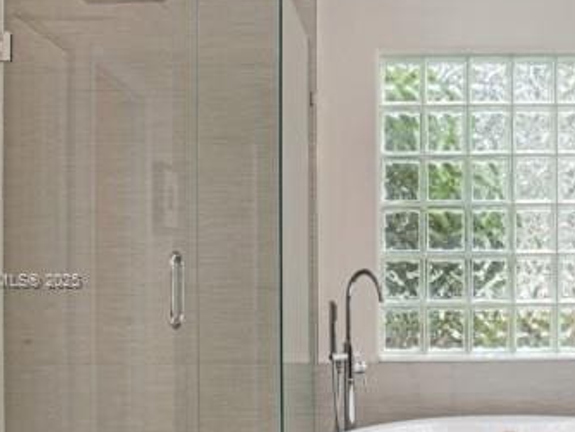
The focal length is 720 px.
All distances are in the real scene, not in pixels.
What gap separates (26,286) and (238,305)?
718 millimetres

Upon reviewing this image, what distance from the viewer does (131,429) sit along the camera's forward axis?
2523 mm

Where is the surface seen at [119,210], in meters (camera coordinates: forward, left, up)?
(2.58, 0.56, 0.01)

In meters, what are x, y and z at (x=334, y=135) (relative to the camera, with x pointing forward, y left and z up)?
(3.18, -0.21, 0.35)

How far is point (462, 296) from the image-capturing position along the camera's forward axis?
10.2ft

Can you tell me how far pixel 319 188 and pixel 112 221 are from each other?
0.94 metres

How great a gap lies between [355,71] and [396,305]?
1032 millimetres

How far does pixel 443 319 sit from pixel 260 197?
1.11 metres

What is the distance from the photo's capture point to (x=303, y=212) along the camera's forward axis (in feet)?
9.67

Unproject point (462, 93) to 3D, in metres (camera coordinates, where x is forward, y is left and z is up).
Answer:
(3.19, -0.77, 0.54)

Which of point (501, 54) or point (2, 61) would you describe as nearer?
point (2, 61)

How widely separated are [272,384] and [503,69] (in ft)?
5.75

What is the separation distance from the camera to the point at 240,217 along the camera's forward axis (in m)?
2.49

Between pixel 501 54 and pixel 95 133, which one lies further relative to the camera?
pixel 501 54

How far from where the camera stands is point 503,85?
10.4 feet

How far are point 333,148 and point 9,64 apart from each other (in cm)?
126

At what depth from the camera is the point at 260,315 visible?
244 centimetres

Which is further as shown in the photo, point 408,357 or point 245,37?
point 408,357

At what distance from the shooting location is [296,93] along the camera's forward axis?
9.42ft

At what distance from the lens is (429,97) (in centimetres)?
320

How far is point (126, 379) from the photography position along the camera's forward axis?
2.54m
